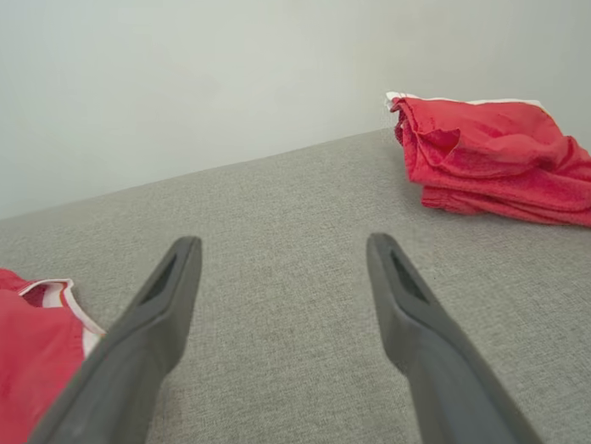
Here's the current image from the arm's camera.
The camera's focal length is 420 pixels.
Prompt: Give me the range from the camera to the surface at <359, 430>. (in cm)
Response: approximately 17.5 centimeters

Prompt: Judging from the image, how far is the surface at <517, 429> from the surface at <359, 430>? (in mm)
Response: approximately 130 millimeters

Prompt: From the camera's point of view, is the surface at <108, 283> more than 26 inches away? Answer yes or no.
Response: no

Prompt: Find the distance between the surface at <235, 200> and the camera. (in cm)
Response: approximately 35.9 centimeters

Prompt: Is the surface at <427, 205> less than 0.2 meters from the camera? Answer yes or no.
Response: no

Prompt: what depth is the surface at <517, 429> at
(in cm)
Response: approximately 6.0 centimeters

